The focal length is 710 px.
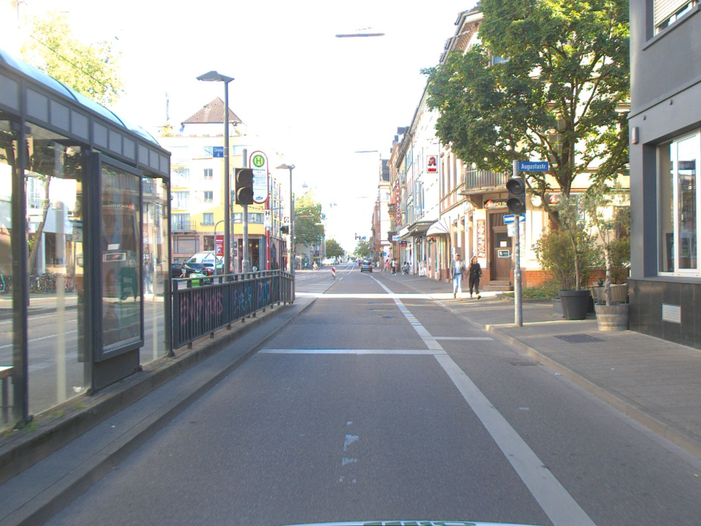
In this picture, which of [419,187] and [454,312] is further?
[419,187]

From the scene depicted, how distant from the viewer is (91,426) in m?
5.97

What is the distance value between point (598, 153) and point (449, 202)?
15509 millimetres

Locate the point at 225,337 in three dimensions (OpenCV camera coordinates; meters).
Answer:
(-2.02, 1.15, 11.54)

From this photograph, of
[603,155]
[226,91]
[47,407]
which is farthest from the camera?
[603,155]

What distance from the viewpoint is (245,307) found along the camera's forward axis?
1420 centimetres

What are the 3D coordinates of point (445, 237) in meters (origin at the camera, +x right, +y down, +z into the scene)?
(5.87, -1.50, 43.23)

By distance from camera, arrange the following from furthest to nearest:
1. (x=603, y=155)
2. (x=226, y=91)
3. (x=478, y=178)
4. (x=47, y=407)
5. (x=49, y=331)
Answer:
(x=478, y=178) > (x=603, y=155) > (x=49, y=331) > (x=226, y=91) > (x=47, y=407)

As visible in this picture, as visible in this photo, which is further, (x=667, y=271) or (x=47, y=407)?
(x=667, y=271)

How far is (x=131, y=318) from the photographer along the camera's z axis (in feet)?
24.6

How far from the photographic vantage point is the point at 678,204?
12018 mm

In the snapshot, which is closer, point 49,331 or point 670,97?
point 670,97

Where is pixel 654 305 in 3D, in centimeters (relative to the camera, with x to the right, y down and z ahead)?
(553, 74, 1263)

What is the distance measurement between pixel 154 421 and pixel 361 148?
140 ft

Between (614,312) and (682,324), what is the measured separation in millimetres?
2258

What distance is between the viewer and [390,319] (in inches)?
712

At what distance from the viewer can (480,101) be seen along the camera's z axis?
72.4ft

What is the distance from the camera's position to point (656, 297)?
12152mm

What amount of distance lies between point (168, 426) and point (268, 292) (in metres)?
11.2

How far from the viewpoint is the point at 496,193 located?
31268mm

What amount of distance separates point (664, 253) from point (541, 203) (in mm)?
13626

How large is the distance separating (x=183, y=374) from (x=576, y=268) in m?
11.7

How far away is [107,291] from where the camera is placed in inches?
268
